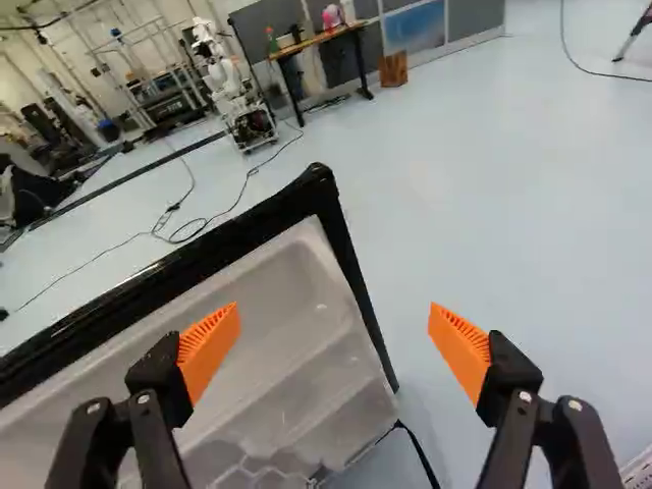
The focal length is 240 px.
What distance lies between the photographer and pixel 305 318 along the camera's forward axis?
0.318 metres

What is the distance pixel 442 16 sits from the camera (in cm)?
291.0

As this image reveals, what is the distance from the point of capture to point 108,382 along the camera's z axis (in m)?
0.220

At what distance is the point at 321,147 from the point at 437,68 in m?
1.984

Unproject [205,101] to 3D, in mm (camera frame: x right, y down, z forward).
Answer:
(-2528, -2959, 4654)

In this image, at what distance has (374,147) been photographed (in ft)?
6.700

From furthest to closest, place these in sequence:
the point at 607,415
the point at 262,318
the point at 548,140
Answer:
the point at 548,140
the point at 607,415
the point at 262,318

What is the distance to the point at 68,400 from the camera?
0.212m

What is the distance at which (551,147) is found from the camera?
1.439 meters

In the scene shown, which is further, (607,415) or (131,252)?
(131,252)

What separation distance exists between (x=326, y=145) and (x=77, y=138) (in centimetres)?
715.3

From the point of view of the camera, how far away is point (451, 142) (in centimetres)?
176.6

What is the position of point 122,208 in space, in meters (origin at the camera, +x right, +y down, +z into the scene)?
(-2.408, -0.520, 2.711)

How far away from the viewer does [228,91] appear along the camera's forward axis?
2.305 m

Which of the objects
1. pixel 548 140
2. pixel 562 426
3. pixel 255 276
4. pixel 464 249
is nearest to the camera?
pixel 562 426

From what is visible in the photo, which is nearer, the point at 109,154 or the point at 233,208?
the point at 233,208

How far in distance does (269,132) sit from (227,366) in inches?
114.19

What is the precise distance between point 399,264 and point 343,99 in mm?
2869

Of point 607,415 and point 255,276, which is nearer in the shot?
point 255,276

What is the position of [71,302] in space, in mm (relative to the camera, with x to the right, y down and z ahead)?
(-1923, 347, 1721)

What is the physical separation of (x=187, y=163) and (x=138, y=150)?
244.9 cm

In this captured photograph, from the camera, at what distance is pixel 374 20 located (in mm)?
2820

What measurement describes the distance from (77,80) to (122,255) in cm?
616.7
